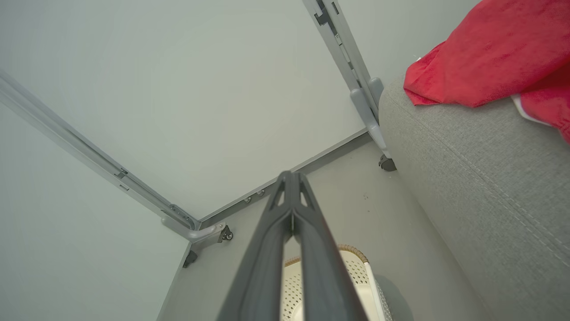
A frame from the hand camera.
For my depth test, please say which of point (469, 290) and point (62, 158) is the farther object. Reply in plain English. Point (62, 158), I'd say.
I need to know which is nearer the camera, point (268, 25) or point (250, 162). Reply in plain English. Point (268, 25) is nearer the lens.
If I'm looking through this camera, how far away is point (99, 27)? Give it in mm. Reply in plain English. I'd say 632 millimetres.
In this picture, how far from the camera is point (44, 133)? Give it in mm. Reply in plain English. I'd estimate 710 millimetres.
Is point (191, 80) more than 300 millimetres from where the picture was taken? Return a boolean. True
Now find how far point (268, 25) is from point (62, 158). Give it in mm. Reply in plain English. It comes to 827 millimetres.
How far apart are point (191, 80) and point (44, 133) in real space, point to point? Give it in mm. Reply in plain English. That's roughly 536 millimetres.
